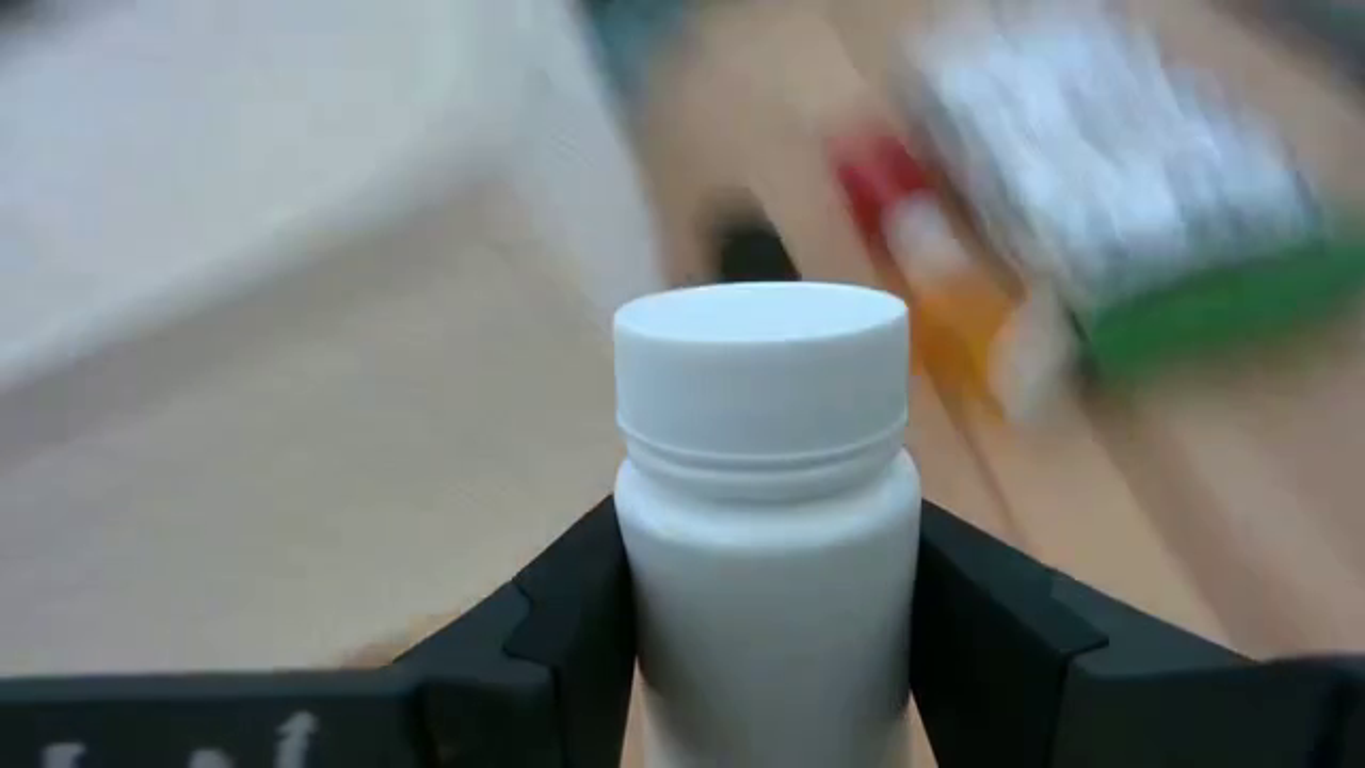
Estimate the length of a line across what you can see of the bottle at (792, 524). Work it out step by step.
Real span: about 3.6 cm
Opposite edges: (619, 524), (918, 524)
Span in the image = 918 - 619 = 299 px
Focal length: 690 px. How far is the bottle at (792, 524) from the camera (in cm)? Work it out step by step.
Distance = focal length * real span / span in the image = 690 * 3.6 / 299 = 8.3 cm
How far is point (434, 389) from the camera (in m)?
0.17
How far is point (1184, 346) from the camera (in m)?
0.27
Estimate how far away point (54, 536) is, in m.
0.19
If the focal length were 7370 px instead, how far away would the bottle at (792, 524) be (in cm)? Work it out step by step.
Distance = focal length * real span / span in the image = 7370 * 3.6 / 299 = 88.7 cm
